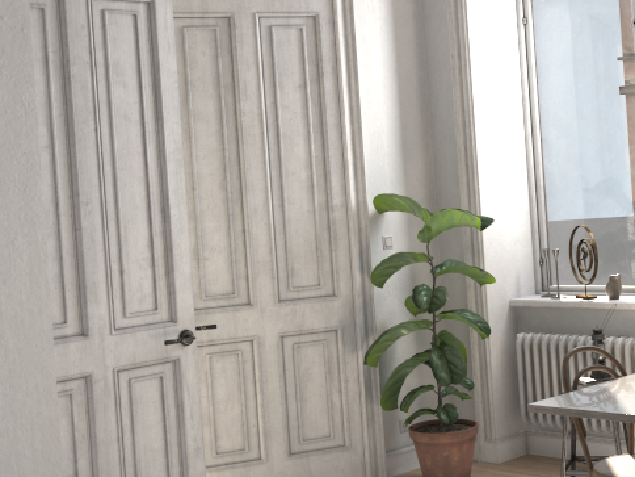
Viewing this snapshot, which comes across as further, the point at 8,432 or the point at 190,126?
the point at 190,126

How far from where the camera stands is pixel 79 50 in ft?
18.2

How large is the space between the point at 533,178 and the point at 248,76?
6.22ft

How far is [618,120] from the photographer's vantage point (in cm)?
662

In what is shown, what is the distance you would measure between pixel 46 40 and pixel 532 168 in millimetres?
3078

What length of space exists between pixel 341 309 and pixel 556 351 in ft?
4.14

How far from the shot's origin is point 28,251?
210 inches

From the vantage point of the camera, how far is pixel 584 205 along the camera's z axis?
6853 mm

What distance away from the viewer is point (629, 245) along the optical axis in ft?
21.8

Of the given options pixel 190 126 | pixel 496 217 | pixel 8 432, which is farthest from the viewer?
pixel 496 217

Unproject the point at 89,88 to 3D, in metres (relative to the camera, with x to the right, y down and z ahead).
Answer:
(-1.07, -0.71, 5.57)

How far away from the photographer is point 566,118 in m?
6.90

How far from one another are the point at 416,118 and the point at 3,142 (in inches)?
104

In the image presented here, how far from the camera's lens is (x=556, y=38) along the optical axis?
22.7 feet

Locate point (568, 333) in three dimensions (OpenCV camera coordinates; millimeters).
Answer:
(1469, 553, 6729)

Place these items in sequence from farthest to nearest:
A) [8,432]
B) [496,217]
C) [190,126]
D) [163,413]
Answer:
[496,217]
[190,126]
[163,413]
[8,432]

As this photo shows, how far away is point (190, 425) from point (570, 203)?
2.64m

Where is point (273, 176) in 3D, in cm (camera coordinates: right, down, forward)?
(-24, -34, 651)

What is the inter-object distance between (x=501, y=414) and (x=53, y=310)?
280 cm

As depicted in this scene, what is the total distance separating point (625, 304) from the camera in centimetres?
633

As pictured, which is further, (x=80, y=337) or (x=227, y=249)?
(x=227, y=249)

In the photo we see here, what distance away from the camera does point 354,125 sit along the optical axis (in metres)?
6.63
